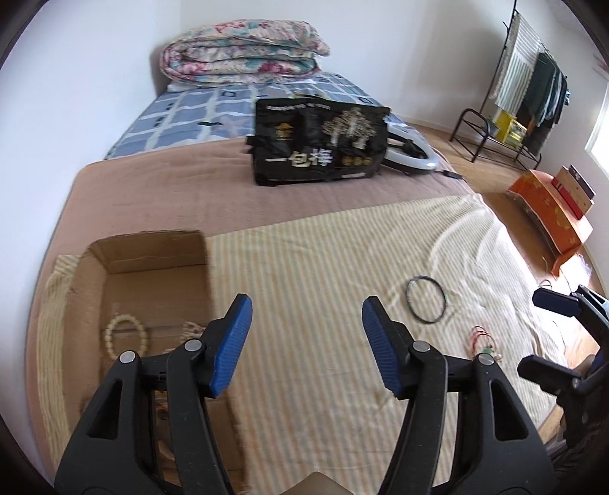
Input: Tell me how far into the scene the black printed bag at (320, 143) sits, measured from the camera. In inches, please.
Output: Around 14.2 in
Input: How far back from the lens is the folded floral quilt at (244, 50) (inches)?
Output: Around 28.7 in
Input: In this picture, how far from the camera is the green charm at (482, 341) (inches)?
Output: Around 9.7 in
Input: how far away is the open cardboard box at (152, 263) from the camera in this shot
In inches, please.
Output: Around 9.5 in
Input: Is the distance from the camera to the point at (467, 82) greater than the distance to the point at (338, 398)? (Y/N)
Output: Y
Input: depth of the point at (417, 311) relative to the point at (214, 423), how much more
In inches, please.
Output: Around 4.3 in
